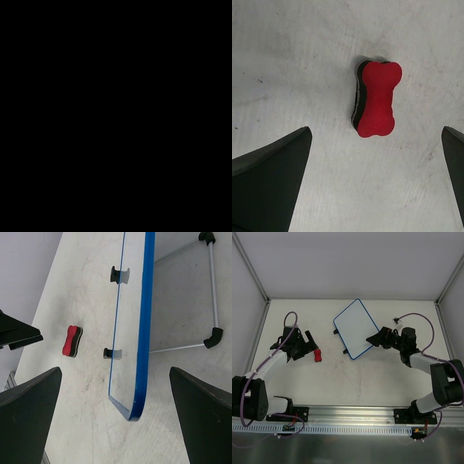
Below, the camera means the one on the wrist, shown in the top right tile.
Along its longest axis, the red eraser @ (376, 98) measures 0.070 meters.
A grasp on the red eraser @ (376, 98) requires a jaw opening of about 0.035 meters.
